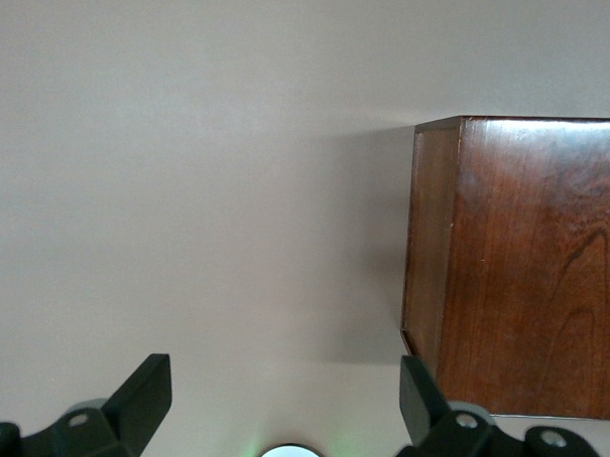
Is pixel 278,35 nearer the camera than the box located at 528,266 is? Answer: nope
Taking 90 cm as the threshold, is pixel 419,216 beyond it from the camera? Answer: nope
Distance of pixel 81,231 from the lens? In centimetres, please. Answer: 66.4 cm
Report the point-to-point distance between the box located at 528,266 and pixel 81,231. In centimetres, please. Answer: 67.1 cm
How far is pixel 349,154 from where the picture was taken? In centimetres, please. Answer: 61.4 cm
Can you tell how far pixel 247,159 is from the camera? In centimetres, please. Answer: 62.5 cm
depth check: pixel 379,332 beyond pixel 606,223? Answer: yep
